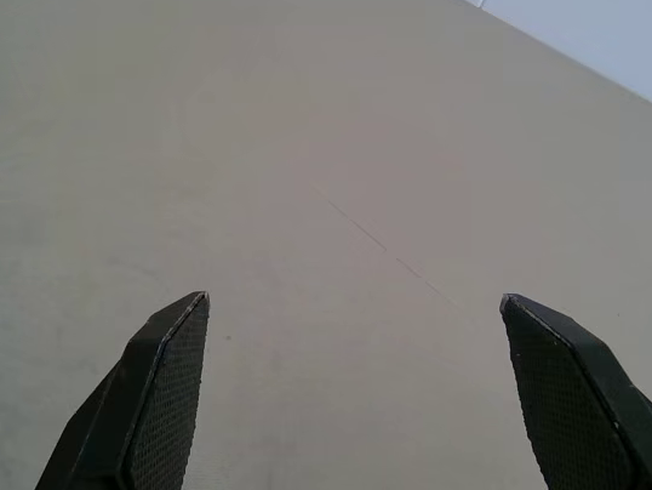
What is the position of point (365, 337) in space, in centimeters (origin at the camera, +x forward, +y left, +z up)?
(19.4, -1.6, -3.7)

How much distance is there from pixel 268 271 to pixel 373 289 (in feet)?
0.16

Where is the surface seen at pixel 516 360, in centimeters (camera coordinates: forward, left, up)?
(10.0, -3.9, -2.4)

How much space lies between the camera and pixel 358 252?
0.766 ft

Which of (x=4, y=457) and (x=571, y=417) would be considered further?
(x=4, y=457)

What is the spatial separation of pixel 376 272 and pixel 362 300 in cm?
2.0

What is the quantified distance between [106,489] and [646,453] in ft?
0.23

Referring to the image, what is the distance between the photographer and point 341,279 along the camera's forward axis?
0.22 metres

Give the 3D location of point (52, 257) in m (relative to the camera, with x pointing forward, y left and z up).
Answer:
(0.191, 0.112, -0.005)

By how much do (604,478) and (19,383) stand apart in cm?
16.7

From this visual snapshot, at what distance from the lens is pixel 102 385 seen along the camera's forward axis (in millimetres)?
73

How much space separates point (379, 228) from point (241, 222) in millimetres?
71

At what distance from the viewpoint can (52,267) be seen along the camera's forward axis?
0.19 metres

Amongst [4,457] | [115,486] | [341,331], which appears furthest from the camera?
[341,331]

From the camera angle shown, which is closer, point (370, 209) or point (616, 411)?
point (616, 411)

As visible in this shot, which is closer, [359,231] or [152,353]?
[152,353]

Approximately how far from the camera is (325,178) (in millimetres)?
265

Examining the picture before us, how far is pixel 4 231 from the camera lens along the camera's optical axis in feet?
0.63

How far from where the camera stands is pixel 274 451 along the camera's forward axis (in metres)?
0.14

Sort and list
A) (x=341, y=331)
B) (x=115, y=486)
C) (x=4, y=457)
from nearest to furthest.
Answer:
(x=115, y=486), (x=4, y=457), (x=341, y=331)

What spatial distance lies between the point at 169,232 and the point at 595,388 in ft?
0.60

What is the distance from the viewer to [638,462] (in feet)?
0.21

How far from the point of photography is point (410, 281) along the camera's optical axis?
226mm
